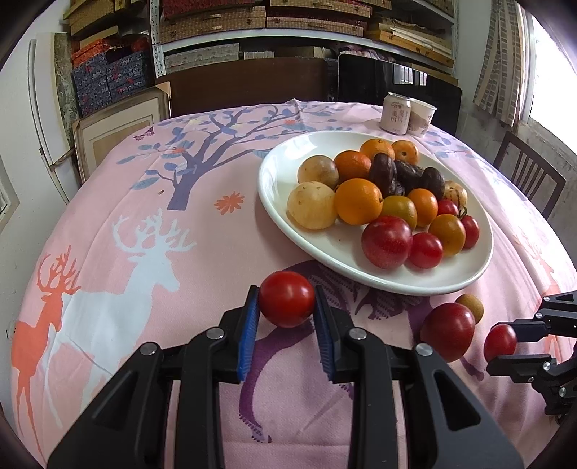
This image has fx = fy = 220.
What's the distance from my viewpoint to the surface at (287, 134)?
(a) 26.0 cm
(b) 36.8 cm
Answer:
(b) 36.8 cm
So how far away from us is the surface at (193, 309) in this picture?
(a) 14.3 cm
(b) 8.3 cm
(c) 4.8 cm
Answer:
(a) 14.3 cm
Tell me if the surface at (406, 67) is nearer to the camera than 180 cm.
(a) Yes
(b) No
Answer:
(a) Yes
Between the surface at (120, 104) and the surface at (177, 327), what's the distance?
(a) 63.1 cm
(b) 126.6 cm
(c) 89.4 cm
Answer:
(b) 126.6 cm
